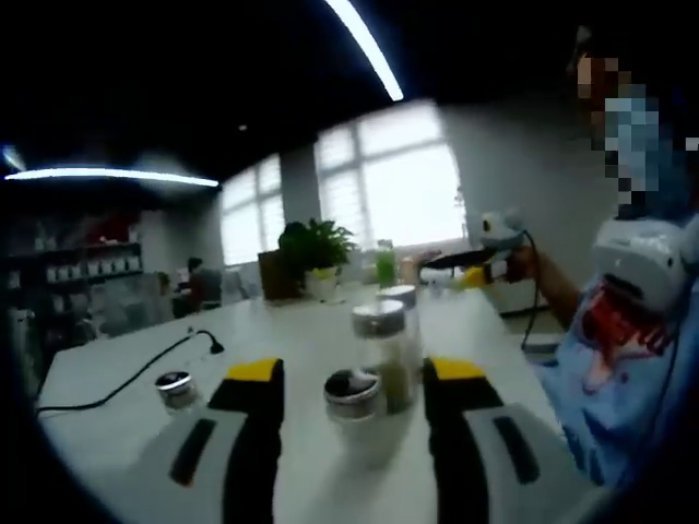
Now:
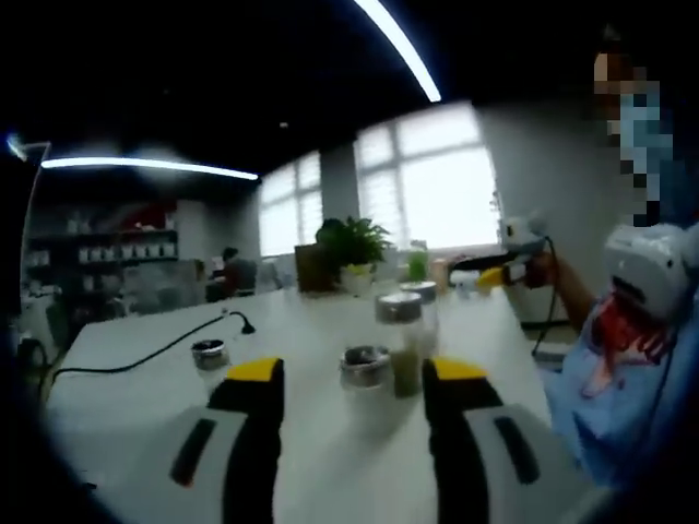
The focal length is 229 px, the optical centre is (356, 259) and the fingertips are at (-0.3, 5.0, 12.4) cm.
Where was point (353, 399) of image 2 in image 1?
[342, 430]
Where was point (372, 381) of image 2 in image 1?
[363, 412]
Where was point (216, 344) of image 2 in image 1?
[182, 375]
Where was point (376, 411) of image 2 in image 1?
[366, 441]
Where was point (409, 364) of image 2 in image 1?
[395, 379]
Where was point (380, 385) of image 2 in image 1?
[372, 415]
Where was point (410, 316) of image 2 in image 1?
[393, 329]
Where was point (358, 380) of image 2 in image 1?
[347, 412]
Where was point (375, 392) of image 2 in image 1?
[365, 421]
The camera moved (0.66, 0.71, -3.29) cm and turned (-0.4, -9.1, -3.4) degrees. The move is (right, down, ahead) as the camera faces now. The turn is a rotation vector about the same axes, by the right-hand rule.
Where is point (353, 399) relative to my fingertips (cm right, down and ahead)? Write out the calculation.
Same point in image 1: (342, 430)
Lens distortion: too large to triangulate
Depth ≈ 17.3 cm
Right of the camera ≈ -0.2 cm
Down from the camera ≈ 12.3 cm
Offset = (right, down, depth) − fingertips = (-0.2, 12.3, 17.3) − (-0.3, 5.0, 12.4) = (0.1, 7.3, 4.9) cm
Between the fingers? no
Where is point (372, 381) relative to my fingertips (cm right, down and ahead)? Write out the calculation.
Same point in image 1: (363, 412)
Lens distortion: too large to triangulate
Depth ≈ 16.6 cm
Right of the camera ≈ 1.4 cm
Down from the camera ≈ 9.9 cm
Offset = (right, down, depth) − fingertips = (1.4, 9.9, 16.6) − (-0.3, 5.0, 12.4) = (1.7, 4.9, 4.2) cm
Between the fingers? no
